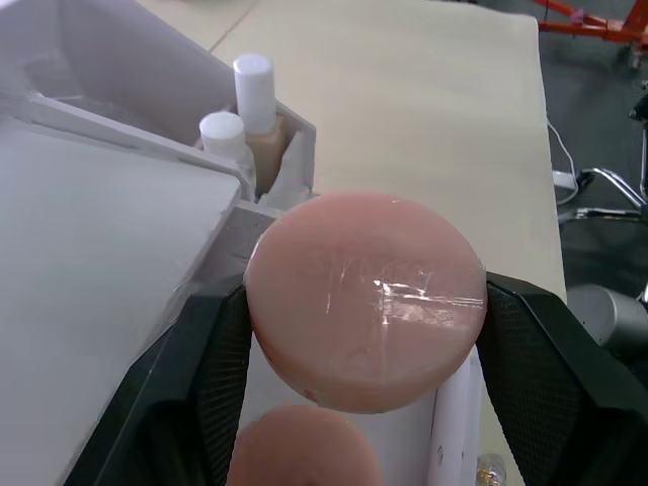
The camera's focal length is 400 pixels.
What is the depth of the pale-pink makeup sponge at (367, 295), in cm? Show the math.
True size ~ 5.4 cm
Endpoints: (266, 357), (463, 237)
Apparent size = sqrt((463 - 266)**2 + (357 - 237)**2) = 231 px
Depth = focal length * true size / apparent size = 400 * 5.4 / 231 = 9.4 cm
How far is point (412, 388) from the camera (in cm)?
8.1
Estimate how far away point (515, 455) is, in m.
0.076
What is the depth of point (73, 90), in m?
0.270
